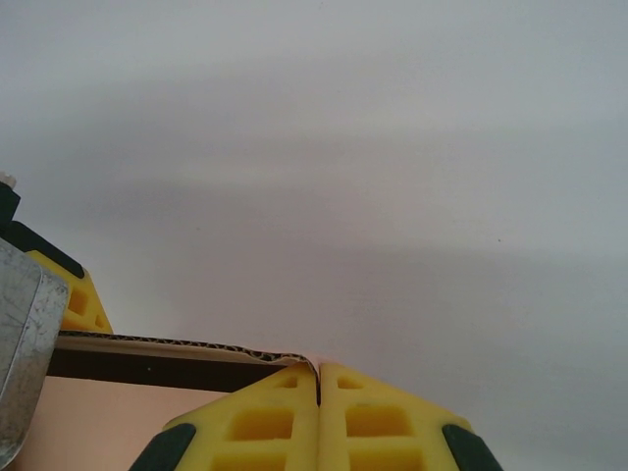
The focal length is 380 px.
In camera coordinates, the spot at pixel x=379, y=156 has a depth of 263 mm.
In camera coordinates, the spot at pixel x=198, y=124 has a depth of 328 mm.
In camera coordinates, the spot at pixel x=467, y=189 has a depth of 235 mm.
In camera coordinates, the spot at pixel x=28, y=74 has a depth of 446 mm.
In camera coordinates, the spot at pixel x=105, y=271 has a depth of 285 mm.
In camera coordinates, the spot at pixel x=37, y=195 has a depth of 345 mm.
